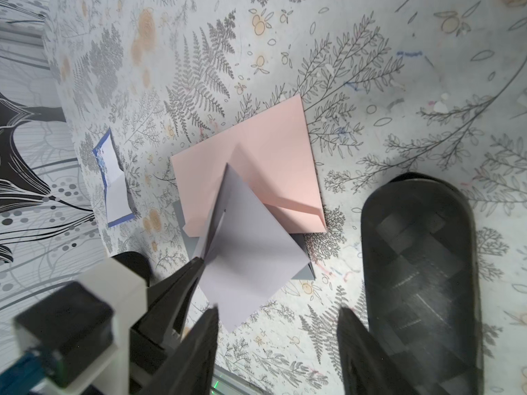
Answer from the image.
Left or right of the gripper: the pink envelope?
left
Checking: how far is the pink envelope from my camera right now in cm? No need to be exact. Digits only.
22
